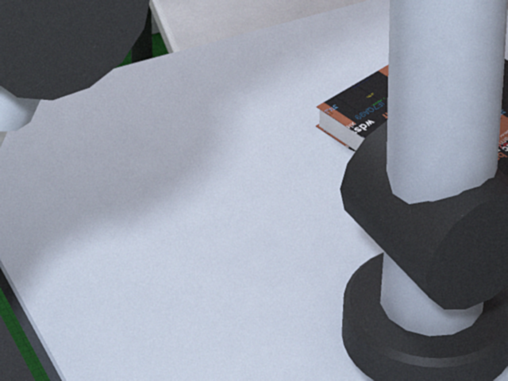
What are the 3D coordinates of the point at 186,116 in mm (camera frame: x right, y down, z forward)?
(-50, -55, 1493)

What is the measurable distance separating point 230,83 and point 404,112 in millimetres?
373

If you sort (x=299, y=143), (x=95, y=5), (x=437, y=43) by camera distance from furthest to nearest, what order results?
(x=299, y=143), (x=437, y=43), (x=95, y=5)

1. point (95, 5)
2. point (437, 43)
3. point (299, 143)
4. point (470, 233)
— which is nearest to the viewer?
point (95, 5)

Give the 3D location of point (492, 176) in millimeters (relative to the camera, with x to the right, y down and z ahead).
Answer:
(143, -8, 1206)

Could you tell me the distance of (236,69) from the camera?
153.7cm

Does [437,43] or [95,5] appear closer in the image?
[95,5]

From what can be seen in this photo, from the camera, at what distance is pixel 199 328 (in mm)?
1324

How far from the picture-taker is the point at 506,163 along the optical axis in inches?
56.11

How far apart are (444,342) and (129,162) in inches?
11.91

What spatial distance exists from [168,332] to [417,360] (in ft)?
0.56

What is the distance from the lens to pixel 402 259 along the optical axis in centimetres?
121.9

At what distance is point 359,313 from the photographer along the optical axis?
128.6cm

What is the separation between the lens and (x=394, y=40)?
114.3 centimetres

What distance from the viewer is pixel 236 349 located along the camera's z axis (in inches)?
51.54

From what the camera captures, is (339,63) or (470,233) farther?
(339,63)

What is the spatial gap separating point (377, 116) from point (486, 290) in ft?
0.85

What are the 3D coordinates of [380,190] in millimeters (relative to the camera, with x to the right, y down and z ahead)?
(77, 0, 1225)

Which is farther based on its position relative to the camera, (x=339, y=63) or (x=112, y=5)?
(x=339, y=63)

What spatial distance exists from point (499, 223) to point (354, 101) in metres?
0.29

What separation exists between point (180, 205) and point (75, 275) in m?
0.10

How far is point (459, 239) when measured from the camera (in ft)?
3.92

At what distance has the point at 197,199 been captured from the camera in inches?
55.96
